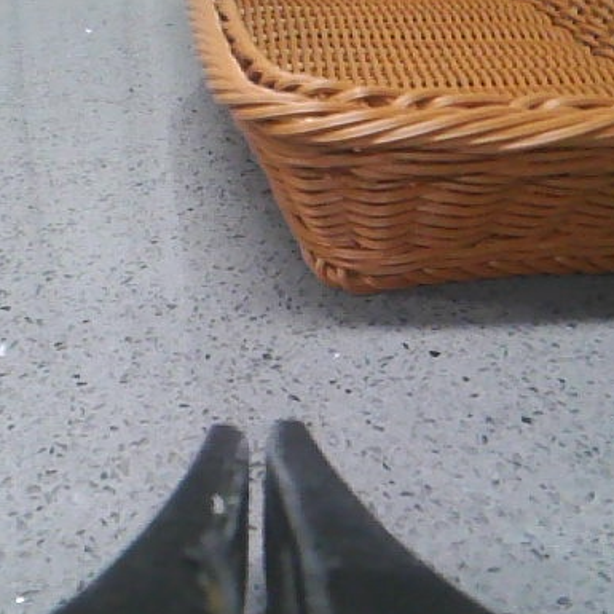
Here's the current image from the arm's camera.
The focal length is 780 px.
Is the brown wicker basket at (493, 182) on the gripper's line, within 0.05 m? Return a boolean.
false
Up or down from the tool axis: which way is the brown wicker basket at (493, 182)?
You'd move up.
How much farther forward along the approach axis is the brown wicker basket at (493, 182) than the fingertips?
Still 8.9 cm.
